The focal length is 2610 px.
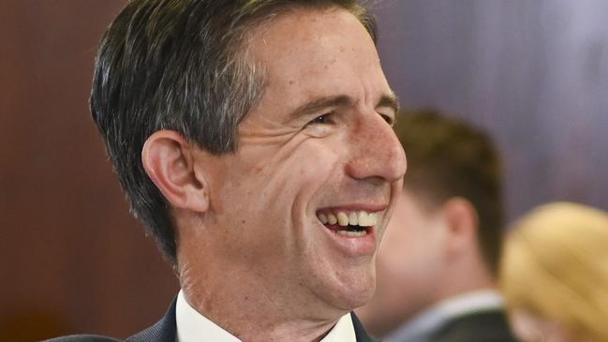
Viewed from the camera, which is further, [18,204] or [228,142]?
[18,204]

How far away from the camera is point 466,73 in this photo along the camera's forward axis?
29.6 feet

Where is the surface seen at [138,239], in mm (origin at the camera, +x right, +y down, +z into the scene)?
(-475, 196, 7477)

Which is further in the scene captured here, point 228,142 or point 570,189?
point 570,189

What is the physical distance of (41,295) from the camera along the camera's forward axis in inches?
285

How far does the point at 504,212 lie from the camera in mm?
6344

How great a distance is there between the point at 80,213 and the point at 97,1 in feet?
2.00

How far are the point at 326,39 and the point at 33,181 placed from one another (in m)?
3.63

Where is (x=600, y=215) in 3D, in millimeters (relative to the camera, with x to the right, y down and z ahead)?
(671, 102, 5898)

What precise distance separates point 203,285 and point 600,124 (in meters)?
5.54

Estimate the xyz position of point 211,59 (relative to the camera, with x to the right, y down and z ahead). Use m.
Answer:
(-0.13, -0.16, 3.67)

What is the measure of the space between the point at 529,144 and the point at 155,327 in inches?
216

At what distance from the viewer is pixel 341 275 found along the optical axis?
3539 mm

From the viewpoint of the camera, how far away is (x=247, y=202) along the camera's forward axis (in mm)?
3617

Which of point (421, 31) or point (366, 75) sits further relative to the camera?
point (421, 31)

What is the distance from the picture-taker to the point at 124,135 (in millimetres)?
3891

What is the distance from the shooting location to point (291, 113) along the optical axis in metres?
3.62

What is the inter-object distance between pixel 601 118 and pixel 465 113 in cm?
49

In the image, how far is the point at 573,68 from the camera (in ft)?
30.0

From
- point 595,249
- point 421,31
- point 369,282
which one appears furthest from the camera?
point 421,31

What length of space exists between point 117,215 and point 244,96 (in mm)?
3813

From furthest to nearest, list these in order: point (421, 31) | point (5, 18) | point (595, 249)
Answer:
1. point (421, 31)
2. point (5, 18)
3. point (595, 249)

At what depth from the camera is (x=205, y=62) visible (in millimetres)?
3670
